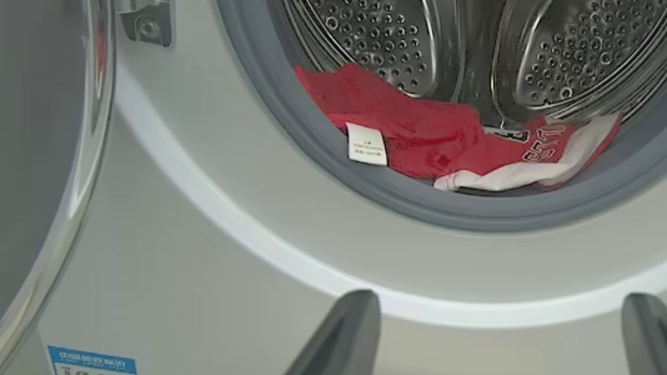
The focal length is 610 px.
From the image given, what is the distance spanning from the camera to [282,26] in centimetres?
35.5

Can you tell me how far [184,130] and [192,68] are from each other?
3.8cm

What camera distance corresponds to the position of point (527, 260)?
1.240 ft

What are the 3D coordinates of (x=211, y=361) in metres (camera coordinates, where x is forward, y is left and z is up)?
(0.455, 0.080, -0.121)

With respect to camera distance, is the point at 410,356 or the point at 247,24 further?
the point at 410,356

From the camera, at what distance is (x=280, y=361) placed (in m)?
0.44

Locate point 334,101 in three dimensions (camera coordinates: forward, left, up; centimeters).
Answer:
(37.7, -0.2, 4.9)

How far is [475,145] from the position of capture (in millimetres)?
399

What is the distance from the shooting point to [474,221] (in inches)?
14.52

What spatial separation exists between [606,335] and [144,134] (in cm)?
30.5

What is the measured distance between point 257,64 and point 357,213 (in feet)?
0.34

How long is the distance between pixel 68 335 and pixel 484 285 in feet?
0.92

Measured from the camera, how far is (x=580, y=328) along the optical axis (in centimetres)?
37.8

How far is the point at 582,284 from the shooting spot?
377mm

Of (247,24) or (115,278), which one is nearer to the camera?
(247,24)

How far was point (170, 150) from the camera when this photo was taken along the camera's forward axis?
1.255ft

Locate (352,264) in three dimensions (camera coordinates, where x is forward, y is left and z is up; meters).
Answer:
(0.407, -0.014, -0.051)

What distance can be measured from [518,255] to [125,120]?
0.24 m

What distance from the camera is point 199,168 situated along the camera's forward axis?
391 millimetres

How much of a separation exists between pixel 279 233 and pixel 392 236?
7.0cm
